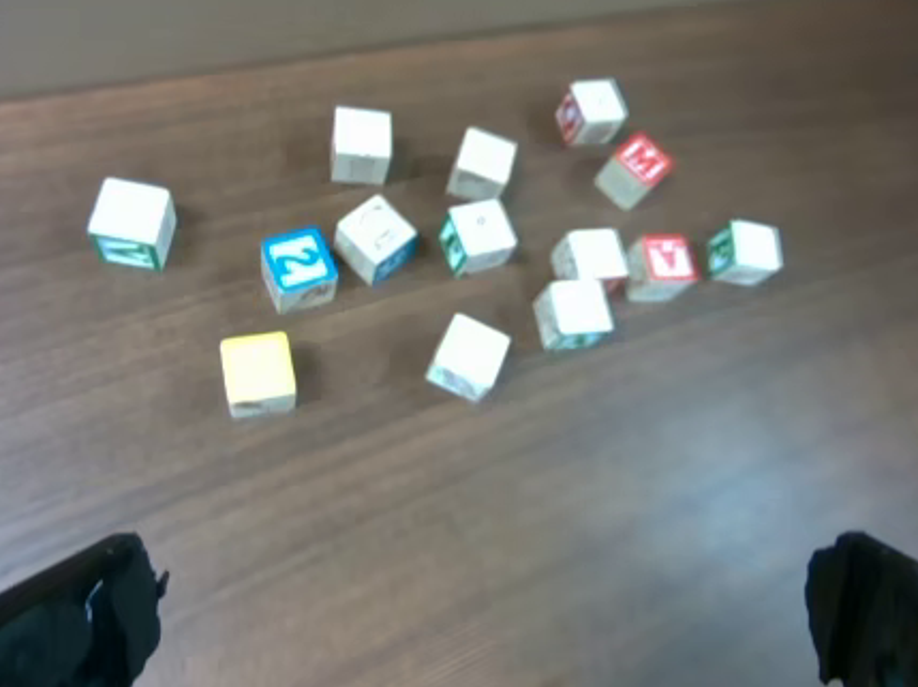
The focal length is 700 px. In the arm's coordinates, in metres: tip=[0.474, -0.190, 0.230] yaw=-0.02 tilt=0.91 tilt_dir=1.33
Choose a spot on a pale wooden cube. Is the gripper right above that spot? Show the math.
Pale wooden cube: pixel (133, 219)
Going straight down, the gripper lands at: (346, 613)
Error right in the image: about -0.116 m
Error up in the image: about 0.168 m
Image right, in the arm's axes = (cos(yaw), sin(yaw)) = (cos(-0.02), sin(-0.02)) = (1.000, -0.020)
Image up, in the arm's axes = (-sin(yaw), cos(yaw)) = (0.020, 1.000)
Move = error right * image right + error up * image up = -0.116 * (1.000, -0.020) + 0.168 * (0.020, 1.000) = (-0.113, 0.170) m
New position = tip + move = (0.474, -0.190) + (-0.113, 0.170) = (0.361, -0.020) m
Length of the move = sqrt((-0.113)^2 + 0.170^2) = 0.204 m
Lined up (within 0.02 m)? 0.204 >= 0.02, so no
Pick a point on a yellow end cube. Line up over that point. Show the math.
Yellow end cube: pixel (257, 356)
Going straight down, the gripper lands at: (346, 613)
Error right in the image: about -0.052 m
Error up in the image: about 0.107 m
Image right, in the arm's axes = (cos(yaw), sin(yaw)) = (cos(-0.02), sin(-0.02)) = (1.000, -0.020)
Image up, in the arm's axes = (-sin(yaw), cos(yaw)) = (0.020, 1.000)
Move = error right * image right + error up * image up = -0.052 * (1.000, -0.020) + 0.107 * (0.020, 1.000) = (-0.050, 0.108) m
New position = tip + move = (0.474, -0.190) + (-0.050, 0.108) = (0.424, -0.082) m
Length of the move = sqrt((-0.050)^2 + 0.108^2) = 0.119 m
Lined up before moving (within 0.02 m)? 0.119 >= 0.02, so no
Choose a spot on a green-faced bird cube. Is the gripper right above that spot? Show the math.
Green-faced bird cube: pixel (745, 245)
Going straight down, the gripper lands at: (346, 613)
Error right in the image: about 0.219 m
Error up in the image: about 0.210 m
Image right, in the arm's axes = (cos(yaw), sin(yaw)) = (cos(-0.02), sin(-0.02)) = (1.000, -0.020)
Image up, in the arm's axes = (-sin(yaw), cos(yaw)) = (0.020, 1.000)
Move = error right * image right + error up * image up = 0.219 * (1.000, -0.020) + 0.210 * (0.020, 1.000) = (0.223, 0.206) m
New position = tip + move = (0.474, -0.190) + (0.223, 0.206) = (0.697, 0.016) m
Length of the move = sqrt(0.223^2 + 0.206^2) = 0.304 m
Lined up (within 0.02 m)? 0.304 >= 0.02, so no
